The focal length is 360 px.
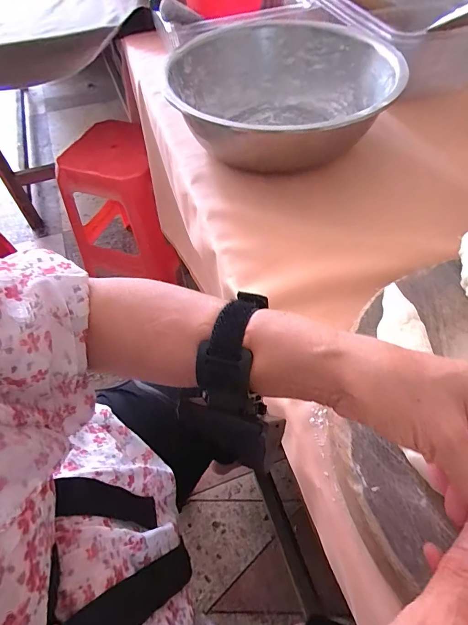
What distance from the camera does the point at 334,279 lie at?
0.429m

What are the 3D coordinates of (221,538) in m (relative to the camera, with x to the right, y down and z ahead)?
(-0.030, 0.546, 0.878)

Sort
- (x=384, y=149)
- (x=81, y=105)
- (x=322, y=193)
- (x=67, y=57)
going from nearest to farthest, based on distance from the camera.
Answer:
(x=322, y=193) < (x=384, y=149) < (x=67, y=57) < (x=81, y=105)

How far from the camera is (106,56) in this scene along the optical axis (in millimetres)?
1712

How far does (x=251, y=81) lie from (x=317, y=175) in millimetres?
265

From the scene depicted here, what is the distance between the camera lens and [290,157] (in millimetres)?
526

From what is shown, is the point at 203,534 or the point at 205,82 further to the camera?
the point at 203,534

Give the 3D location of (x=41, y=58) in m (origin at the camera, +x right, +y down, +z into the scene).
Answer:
(-0.463, -0.610, 0.871)

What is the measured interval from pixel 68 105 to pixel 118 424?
232.1cm

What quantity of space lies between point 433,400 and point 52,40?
116.2 cm

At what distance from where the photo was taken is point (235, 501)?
0.922 meters

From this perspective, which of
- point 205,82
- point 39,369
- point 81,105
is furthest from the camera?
point 81,105

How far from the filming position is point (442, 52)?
0.581m

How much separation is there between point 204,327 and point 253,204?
311 mm

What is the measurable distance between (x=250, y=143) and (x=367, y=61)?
24.2cm

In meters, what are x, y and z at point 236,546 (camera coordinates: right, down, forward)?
(0.007, 0.557, 0.865)

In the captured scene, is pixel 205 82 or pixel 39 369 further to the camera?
pixel 205 82

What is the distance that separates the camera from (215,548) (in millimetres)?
865

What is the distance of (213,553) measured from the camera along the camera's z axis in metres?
0.860

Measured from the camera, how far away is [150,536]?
1.034ft

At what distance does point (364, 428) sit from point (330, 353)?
12.0 centimetres

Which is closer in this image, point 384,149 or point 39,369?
point 39,369

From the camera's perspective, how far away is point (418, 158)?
1.870 ft
